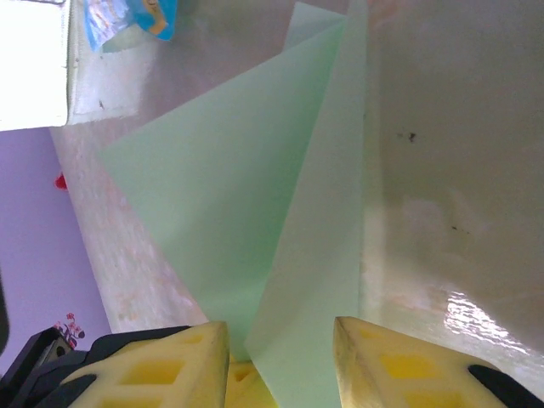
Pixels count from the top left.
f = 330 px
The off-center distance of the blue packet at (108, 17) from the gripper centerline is 9.7 centimeters left.
